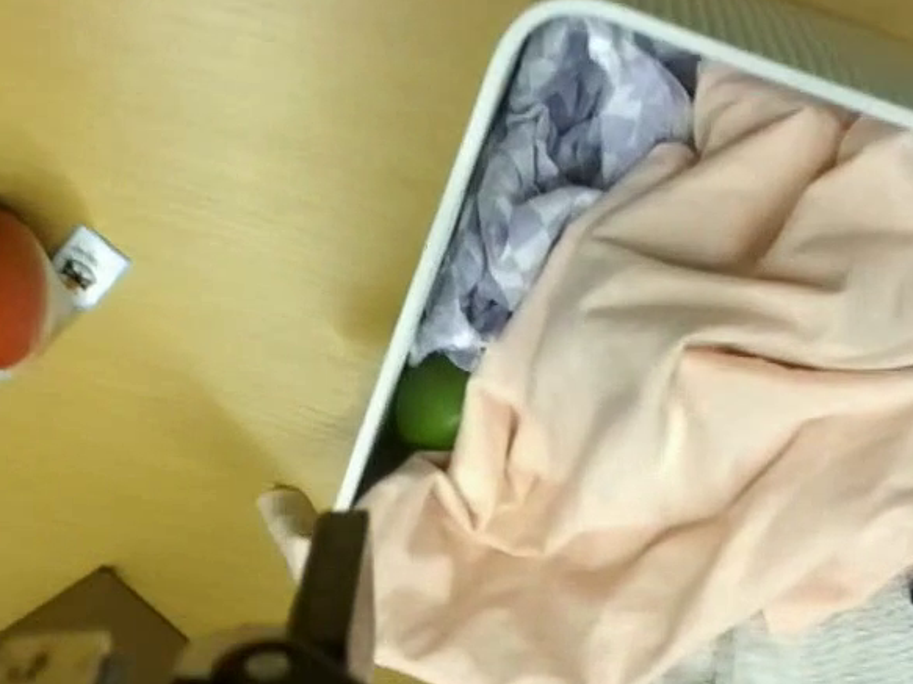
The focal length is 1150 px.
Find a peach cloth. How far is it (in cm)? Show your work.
Location: (738, 417)
Edges: (532, 286), (909, 572)
Span in the image = √((909 − 532)² + (572 − 286)²) = 473 px
True span ≈ 20.0 cm
Distance = focal length × true span ÷ span in the image = 1150 × 20.0 ÷ 473 = 48.6 cm
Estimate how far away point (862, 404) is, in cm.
45.4
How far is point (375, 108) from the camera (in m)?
0.53
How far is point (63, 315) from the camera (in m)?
0.61
